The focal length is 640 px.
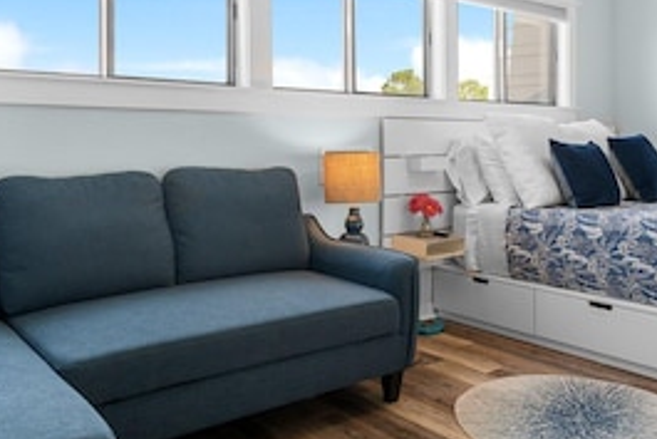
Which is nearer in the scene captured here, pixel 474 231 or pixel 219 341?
pixel 219 341

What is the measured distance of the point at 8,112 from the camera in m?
2.42

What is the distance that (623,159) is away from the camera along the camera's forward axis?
3.82 metres

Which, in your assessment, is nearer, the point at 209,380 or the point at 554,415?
the point at 209,380

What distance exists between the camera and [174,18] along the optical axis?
2.92 m

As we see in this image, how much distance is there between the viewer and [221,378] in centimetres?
211

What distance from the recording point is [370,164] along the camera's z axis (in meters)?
3.10

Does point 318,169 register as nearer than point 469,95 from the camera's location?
Yes

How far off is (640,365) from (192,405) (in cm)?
204

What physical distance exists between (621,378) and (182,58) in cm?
246

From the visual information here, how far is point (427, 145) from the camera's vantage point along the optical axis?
3.69 metres

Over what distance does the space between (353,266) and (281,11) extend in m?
1.40

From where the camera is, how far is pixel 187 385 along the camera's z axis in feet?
6.69

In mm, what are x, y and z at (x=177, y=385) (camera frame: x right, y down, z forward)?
(-459, 488, 2016)

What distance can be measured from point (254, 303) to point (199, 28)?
1.44 meters

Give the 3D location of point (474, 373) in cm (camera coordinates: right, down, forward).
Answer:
(66, 67, 299)

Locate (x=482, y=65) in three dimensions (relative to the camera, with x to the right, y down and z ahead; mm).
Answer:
(1044, -1063, 4236)

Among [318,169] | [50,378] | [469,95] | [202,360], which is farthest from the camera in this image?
[469,95]

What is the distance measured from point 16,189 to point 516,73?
346 cm

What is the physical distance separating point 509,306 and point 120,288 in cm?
202

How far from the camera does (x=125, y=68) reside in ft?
9.17

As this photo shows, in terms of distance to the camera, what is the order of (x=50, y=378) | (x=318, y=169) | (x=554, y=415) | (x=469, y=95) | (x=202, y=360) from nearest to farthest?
(x=50, y=378) → (x=202, y=360) → (x=554, y=415) → (x=318, y=169) → (x=469, y=95)

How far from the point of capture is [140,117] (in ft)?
9.00
